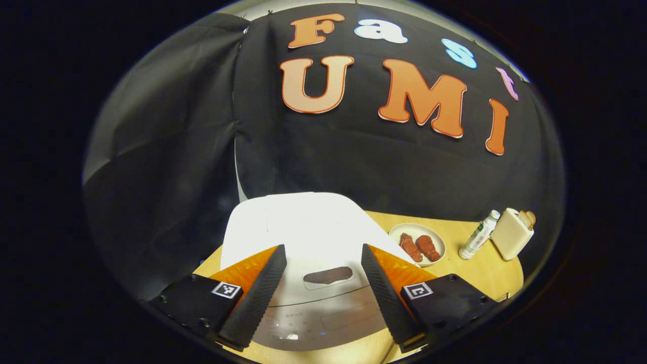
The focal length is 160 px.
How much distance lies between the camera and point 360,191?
24.39 inches

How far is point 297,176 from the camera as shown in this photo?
68.7 centimetres

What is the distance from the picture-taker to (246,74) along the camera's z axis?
54.9 cm

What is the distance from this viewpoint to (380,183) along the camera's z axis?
0.581 m

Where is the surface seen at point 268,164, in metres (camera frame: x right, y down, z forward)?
(-0.272, -0.107, 0.752)

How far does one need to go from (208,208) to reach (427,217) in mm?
991

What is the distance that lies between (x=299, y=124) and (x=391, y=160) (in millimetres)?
382

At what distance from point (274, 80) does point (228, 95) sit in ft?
0.824

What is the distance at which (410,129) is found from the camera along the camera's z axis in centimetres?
47.1

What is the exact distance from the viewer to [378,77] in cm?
42.7

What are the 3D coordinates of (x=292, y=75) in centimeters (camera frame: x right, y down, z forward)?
(-13.0, -50.9, 51.7)

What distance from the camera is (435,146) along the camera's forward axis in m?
0.463

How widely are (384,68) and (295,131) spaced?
0.449 m

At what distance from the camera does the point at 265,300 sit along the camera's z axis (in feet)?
0.258

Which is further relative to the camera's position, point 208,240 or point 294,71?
point 208,240

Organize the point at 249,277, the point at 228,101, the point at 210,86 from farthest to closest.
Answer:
the point at 228,101
the point at 210,86
the point at 249,277

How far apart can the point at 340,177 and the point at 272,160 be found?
1.132ft

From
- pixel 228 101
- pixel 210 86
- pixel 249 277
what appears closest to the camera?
pixel 249 277

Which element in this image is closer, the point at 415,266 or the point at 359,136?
the point at 415,266

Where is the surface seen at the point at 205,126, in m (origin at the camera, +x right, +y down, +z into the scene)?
(-0.515, -0.282, 0.518)

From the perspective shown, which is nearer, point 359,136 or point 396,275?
point 396,275

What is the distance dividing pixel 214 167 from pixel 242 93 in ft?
1.411

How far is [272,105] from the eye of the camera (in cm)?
62.2
